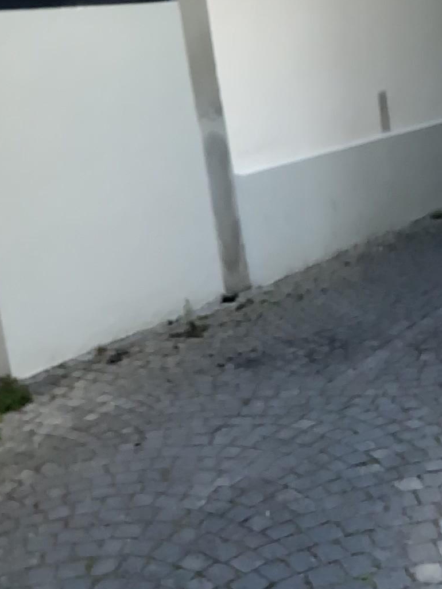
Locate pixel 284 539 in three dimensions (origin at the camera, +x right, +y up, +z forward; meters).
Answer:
(0.16, -0.63, 2.45)

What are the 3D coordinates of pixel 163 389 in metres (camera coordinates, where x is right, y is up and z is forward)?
(-0.23, -0.37, 3.74)

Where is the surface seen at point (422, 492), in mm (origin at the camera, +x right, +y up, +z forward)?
(542, -532, 2601)

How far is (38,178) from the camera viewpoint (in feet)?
13.4

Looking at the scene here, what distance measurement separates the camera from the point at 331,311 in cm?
458

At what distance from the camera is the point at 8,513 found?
2.79 m

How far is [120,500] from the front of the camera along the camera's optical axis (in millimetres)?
2784

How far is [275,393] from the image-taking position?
354cm

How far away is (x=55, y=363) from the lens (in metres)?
4.16

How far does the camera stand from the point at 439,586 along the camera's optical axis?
86.3 inches

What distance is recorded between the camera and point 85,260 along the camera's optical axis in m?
4.32

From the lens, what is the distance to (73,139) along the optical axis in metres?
4.23
